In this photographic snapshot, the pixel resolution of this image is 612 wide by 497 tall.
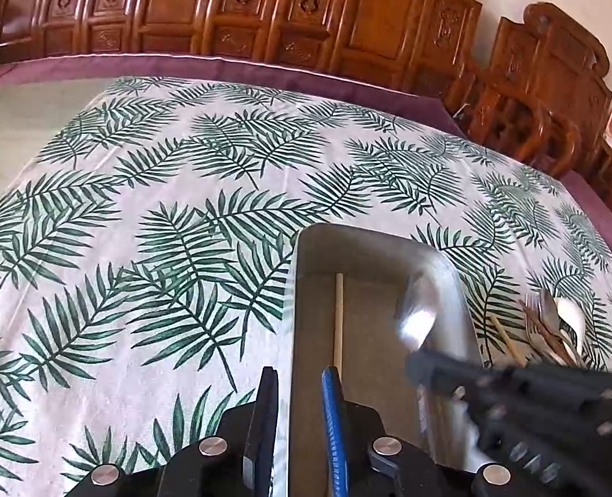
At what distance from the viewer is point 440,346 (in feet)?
0.806

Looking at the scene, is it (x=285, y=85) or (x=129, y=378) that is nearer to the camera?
(x=129, y=378)

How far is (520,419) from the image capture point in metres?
0.104

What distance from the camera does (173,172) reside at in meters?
0.351

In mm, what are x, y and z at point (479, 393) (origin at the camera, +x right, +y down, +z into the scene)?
(78, 62, 135)

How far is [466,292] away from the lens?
1.053 ft

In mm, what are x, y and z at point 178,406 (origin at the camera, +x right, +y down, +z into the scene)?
(-77, 93, 188)

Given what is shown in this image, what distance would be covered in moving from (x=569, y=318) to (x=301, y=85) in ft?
2.956

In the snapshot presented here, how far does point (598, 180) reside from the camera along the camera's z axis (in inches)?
47.30

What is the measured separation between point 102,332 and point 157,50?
47.41 inches

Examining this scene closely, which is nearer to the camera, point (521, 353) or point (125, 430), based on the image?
point (125, 430)

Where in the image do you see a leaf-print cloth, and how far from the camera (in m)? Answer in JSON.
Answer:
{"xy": [187, 174], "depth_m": 0.354}

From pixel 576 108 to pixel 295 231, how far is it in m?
1.603

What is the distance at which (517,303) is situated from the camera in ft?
1.080

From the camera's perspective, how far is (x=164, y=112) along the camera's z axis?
45.0 cm

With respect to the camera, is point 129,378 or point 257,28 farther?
point 257,28

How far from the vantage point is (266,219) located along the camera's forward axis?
0.327m

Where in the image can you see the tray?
(303, 301)

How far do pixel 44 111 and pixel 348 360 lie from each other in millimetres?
559
